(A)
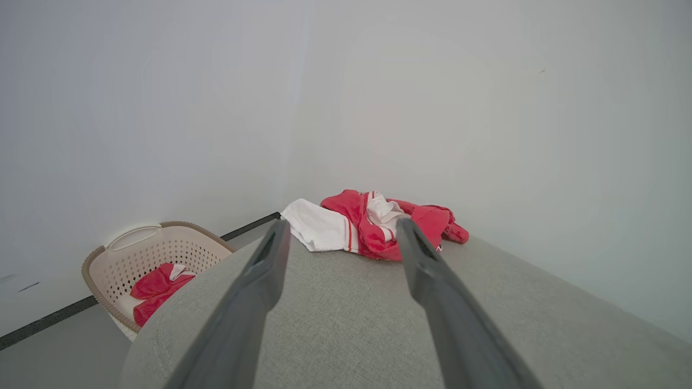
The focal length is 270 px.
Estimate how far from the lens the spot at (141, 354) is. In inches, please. approximately 9.3 inches
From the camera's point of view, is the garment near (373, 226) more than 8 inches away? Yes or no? yes
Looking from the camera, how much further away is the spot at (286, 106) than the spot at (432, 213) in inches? approximately 18.1 inches
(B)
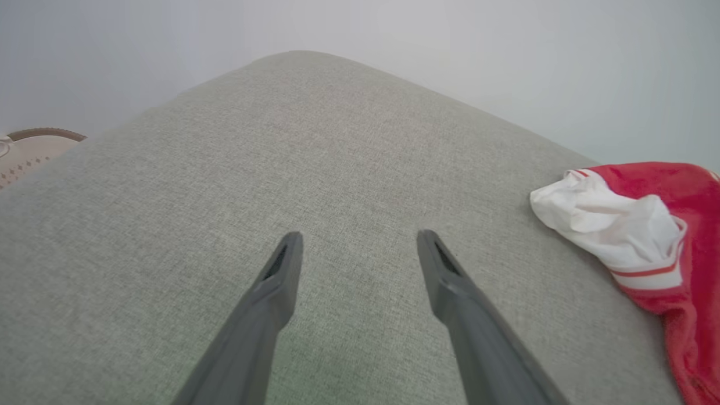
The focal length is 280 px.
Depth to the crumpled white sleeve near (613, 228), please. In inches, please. approximately 8.0 inches
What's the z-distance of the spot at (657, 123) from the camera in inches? approximately 19.3 inches
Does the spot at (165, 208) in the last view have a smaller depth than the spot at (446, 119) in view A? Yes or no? yes
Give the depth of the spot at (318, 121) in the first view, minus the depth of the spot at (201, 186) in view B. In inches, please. 26.2 inches
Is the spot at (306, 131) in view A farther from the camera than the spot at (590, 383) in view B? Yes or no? yes
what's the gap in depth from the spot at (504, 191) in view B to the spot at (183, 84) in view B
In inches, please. approximately 19.7 inches
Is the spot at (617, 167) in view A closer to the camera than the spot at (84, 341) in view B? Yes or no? no
